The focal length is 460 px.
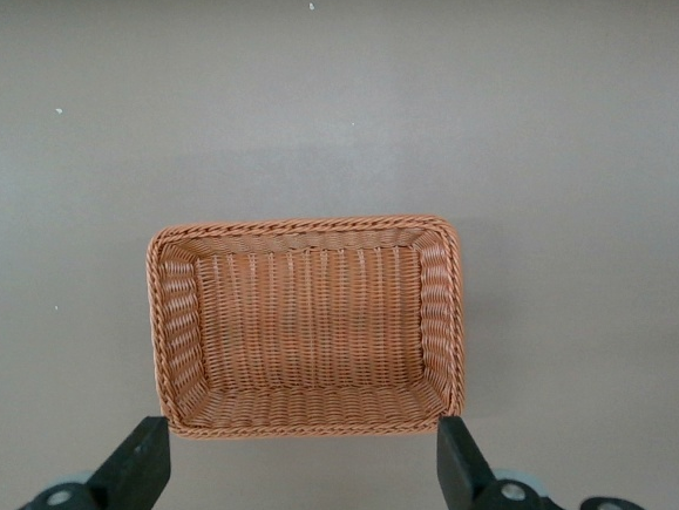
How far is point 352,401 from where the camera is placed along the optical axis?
0.541m

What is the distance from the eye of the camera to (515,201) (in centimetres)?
54.6

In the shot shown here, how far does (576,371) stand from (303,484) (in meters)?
0.371

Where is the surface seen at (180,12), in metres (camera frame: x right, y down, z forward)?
(-0.189, -0.288, 0.532)

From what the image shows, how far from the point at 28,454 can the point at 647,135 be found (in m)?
0.867

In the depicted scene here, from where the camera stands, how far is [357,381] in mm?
562

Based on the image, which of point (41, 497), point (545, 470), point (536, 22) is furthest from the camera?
point (545, 470)

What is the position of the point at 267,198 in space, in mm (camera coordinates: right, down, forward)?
(-87, -68, 549)

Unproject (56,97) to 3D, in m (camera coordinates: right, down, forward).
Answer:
(-0.343, -0.191, 0.542)

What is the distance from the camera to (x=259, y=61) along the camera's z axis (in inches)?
21.11

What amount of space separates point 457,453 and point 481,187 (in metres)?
0.463

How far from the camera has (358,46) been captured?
0.534 meters

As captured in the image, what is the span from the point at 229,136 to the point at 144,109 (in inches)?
4.24

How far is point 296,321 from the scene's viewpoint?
556 millimetres

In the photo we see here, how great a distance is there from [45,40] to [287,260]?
394mm

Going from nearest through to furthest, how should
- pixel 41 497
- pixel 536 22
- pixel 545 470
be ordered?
pixel 41 497, pixel 536 22, pixel 545 470

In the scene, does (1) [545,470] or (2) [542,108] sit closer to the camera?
(2) [542,108]

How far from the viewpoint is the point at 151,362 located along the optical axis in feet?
1.859

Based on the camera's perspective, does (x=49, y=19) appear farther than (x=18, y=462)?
No

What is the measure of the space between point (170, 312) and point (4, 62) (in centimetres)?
36.8

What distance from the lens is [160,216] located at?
552mm

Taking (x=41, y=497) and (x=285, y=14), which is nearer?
(x=41, y=497)

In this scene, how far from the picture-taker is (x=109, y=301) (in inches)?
22.10
